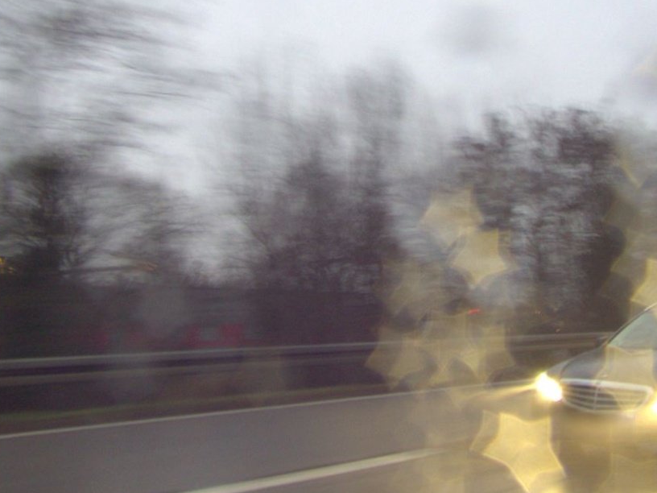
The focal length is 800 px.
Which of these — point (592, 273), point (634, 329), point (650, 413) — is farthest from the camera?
point (592, 273)

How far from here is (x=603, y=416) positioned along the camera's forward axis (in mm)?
7304

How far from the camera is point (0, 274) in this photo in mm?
11589

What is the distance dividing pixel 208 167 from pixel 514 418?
12079 mm

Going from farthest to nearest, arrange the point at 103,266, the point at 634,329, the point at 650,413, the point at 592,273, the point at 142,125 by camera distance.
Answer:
the point at 592,273
the point at 142,125
the point at 103,266
the point at 634,329
the point at 650,413

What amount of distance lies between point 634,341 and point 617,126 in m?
19.4

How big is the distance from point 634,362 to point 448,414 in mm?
3283

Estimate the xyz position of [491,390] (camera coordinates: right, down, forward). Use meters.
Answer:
(2.56, 2.19, 12.61)

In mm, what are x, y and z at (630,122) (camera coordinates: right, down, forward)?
(9844, -3870, 26729)

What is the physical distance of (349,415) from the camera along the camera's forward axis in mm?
9834

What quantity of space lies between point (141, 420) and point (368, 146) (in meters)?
10.4

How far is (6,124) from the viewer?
1240 centimetres

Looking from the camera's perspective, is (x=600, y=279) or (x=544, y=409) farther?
(x=600, y=279)

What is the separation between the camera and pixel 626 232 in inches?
1015

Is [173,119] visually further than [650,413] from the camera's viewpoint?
Yes

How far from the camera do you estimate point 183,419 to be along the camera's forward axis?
9367 millimetres

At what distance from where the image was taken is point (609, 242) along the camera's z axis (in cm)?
2606

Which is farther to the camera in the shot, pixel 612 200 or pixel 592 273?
pixel 612 200

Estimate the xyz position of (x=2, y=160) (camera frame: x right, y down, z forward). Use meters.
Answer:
(-5.07, -1.27, 12.31)

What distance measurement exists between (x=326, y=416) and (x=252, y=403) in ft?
4.08

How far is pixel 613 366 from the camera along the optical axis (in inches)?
290

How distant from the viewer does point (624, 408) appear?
23.7ft

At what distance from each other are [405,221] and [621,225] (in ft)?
28.8
